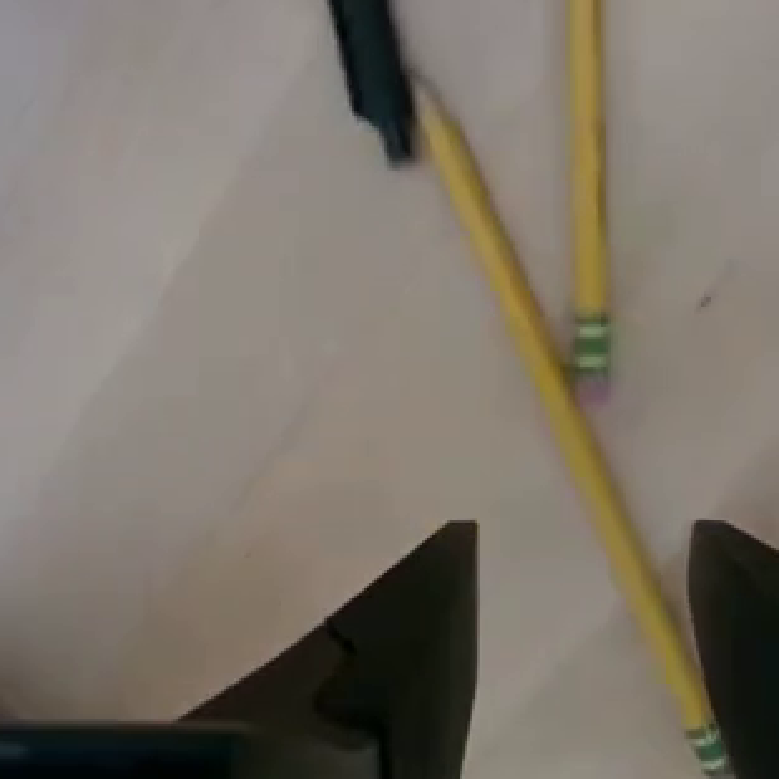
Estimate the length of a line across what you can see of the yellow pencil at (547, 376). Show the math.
Real size: about 18.4 cm
Edges: (420, 89), (724, 777)
Size in pixels = sqrt((724 - 420)^2 + (777 - 89)^2) = 752 px
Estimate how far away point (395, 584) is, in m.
0.083
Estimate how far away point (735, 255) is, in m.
0.179
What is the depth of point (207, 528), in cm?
22.1
